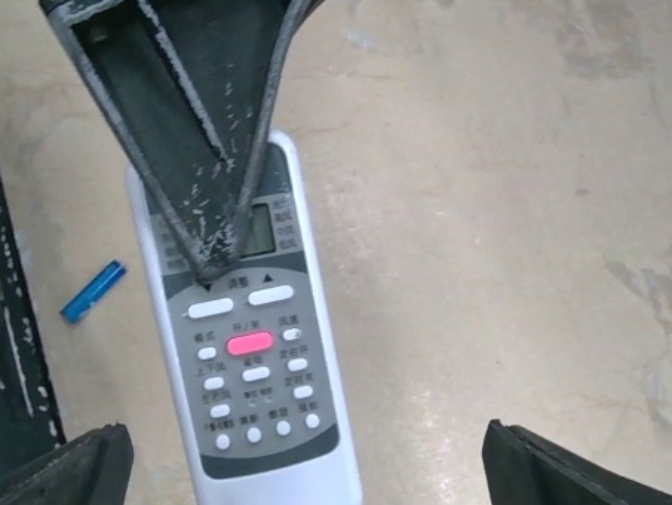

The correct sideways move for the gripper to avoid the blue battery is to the right.
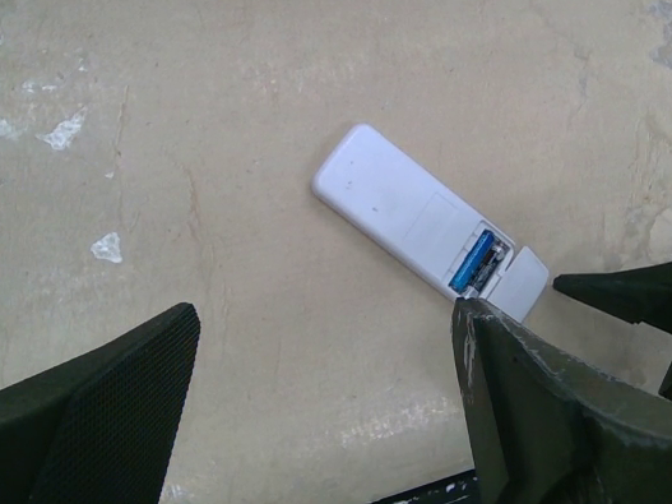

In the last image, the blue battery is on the right.
